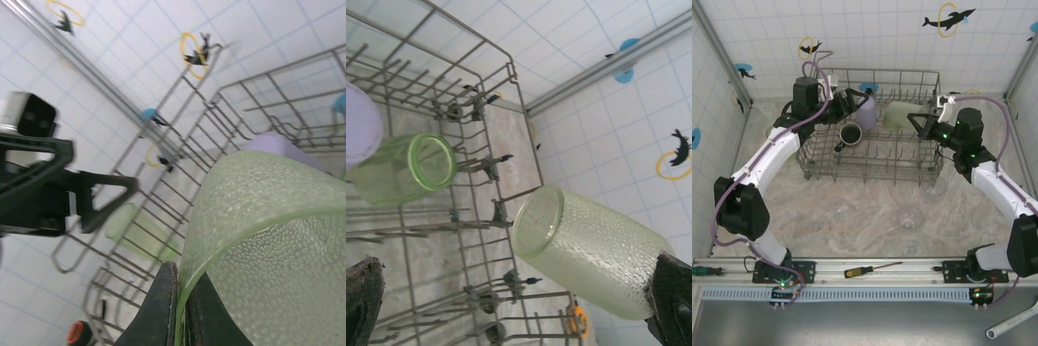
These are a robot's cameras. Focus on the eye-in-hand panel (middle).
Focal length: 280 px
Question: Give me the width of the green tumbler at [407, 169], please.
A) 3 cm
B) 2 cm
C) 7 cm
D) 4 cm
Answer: C

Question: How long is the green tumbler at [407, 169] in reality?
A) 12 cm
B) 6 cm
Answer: A

